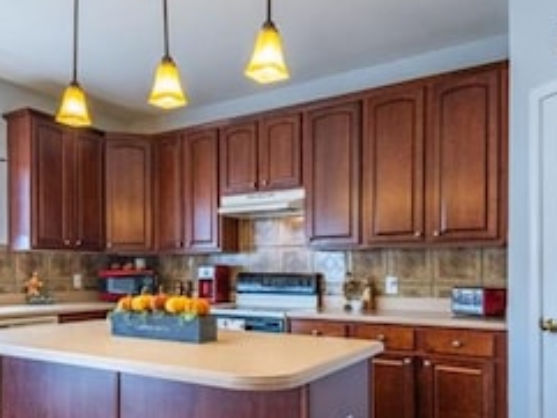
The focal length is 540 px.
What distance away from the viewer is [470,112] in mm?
3568

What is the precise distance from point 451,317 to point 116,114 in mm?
3638

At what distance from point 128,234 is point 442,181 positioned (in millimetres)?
2663

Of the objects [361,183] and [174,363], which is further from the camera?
[361,183]

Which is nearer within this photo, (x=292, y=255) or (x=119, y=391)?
(x=119, y=391)

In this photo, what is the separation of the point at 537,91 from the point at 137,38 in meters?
2.37

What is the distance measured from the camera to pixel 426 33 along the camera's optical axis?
3820 mm

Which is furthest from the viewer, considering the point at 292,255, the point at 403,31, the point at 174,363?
the point at 292,255

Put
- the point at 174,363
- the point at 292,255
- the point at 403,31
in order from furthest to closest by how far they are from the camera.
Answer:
the point at 292,255
the point at 403,31
the point at 174,363

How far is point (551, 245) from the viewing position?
281cm

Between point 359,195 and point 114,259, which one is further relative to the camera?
point 114,259

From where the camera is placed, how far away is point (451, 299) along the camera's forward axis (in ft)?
12.1

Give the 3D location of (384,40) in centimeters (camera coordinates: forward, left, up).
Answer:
(390, -66, 107)

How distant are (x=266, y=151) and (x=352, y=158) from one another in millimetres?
725

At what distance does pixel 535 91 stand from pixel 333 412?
205cm

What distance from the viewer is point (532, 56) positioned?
303cm

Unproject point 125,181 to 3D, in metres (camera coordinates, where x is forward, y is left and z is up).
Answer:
(4.81, 1.41, 0.22)

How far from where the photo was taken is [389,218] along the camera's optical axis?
3.79 m

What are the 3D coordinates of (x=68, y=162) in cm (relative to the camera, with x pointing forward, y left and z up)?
(444, 179, 36)

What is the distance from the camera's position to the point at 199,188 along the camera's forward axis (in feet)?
15.3

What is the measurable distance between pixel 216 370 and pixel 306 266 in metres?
2.98

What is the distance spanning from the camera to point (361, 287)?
4.17 m

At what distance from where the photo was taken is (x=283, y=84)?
4.74 metres
